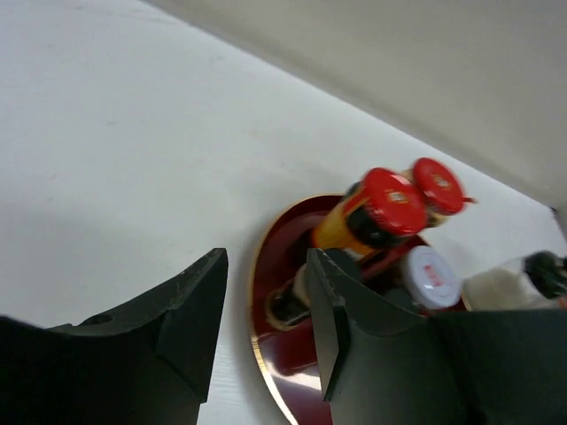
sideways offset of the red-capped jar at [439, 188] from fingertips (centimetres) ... right by 16.0
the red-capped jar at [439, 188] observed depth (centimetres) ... 32.8
